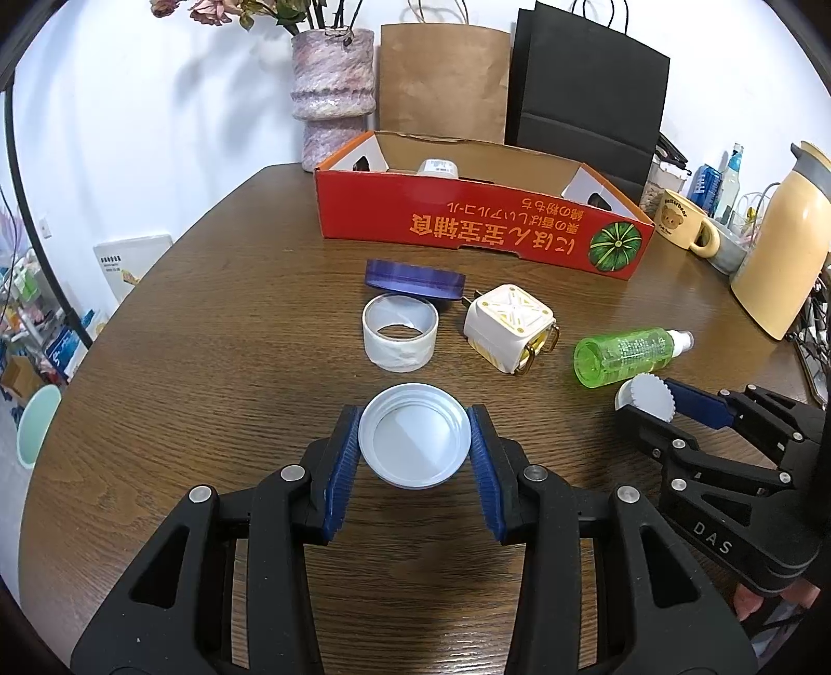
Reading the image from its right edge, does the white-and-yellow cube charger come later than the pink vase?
no
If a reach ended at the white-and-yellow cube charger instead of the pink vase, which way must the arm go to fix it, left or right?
left
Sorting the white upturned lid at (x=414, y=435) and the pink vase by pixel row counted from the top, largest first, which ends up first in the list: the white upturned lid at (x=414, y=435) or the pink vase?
the white upturned lid
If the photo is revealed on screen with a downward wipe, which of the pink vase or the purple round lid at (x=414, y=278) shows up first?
the pink vase
